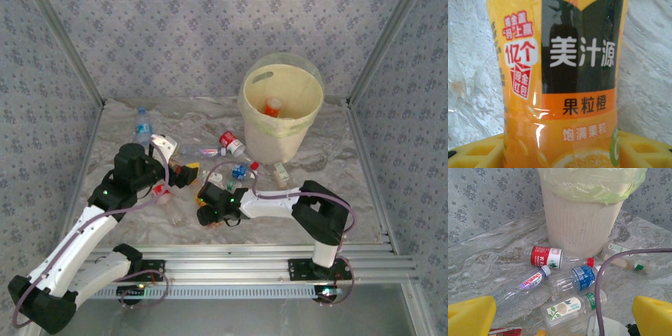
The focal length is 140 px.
> Which vertical adjustment, up or down in the camera picture, aims the jaws straight at the green-capped bottle at (x=568, y=308)? Return JSON.
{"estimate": "down"}
> Figure out whether the green-capped bottle at (x=568, y=308) lies left or right of the hand. Return JSON.
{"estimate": "right"}
> if the hand moves 9 cm straight ahead, does it still fall short of the green-capped bottle at (x=568, y=308)
Return JSON.
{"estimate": true}
